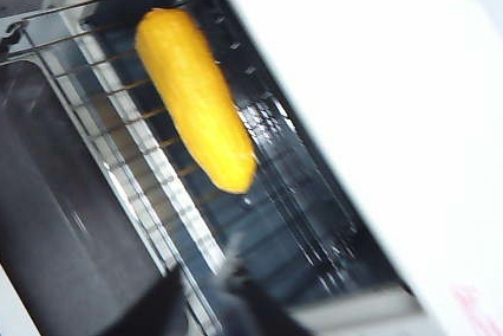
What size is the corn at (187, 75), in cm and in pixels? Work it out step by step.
Real size ≈ 13.4 cm
Endpoints: (153, 9), (246, 190)
Size in pixels = √((246 − 153)² + (190 − 9)²) = 203 px
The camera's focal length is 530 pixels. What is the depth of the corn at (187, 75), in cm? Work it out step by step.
Distance from the camera = focal length × real size / size in pixels = 530 × 13.4 / 203 = 35.0 cm
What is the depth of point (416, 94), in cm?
30.4
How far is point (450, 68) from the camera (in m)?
0.33
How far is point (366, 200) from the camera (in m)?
0.26
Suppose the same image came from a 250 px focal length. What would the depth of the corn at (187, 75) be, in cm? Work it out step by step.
Distance from the camera = focal length × real size / size in pixels = 250 × 13.4 / 203 = 16.5 cm
